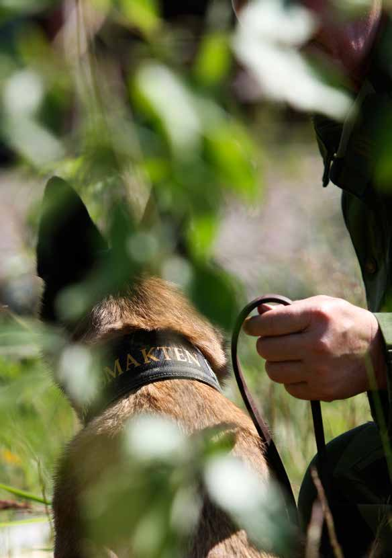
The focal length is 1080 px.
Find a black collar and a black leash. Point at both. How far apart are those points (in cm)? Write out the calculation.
Black collar: at (148, 366), depth ≈ 88.6 cm
Black leash: at (258, 417), depth ≈ 92.2 cm
Gap across the image ≈ 10.4 cm
Depth gap = 92.2 − 88.6 = 3.6 cm
Total distance = √(gap across the image² + depth gap²) = √(10.4² + 3.6²) = 11.0 cm
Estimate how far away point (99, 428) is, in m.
0.90
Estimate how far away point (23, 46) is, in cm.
54.0
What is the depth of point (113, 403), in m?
0.90
